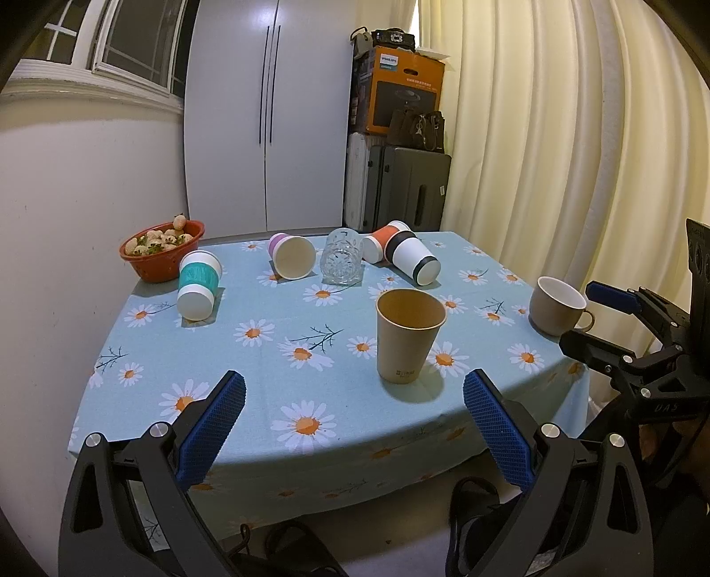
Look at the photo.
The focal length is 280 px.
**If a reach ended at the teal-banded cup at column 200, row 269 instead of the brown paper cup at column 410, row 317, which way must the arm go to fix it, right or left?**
Right

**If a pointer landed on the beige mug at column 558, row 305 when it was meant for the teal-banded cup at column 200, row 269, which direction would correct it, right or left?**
Left

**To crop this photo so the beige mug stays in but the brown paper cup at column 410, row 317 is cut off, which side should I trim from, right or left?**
Left

